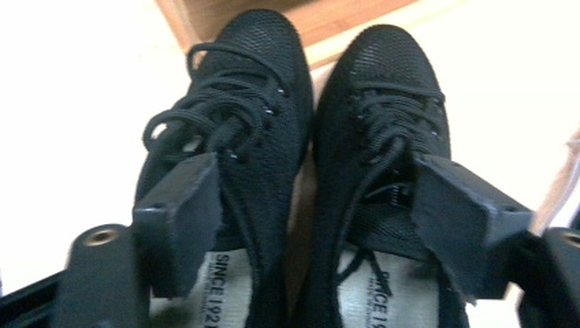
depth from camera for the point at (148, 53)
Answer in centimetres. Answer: Close to 28.5 centimetres.
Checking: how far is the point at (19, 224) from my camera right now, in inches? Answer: Somewhere near 8.5 inches.
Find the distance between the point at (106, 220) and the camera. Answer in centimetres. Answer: It's roughly 21.8 centimetres from the lens.
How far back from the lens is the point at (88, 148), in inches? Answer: 9.6 inches from the camera.
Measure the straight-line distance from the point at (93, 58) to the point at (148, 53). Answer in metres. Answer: About 0.053 metres apart.
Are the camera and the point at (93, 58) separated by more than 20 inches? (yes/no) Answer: No
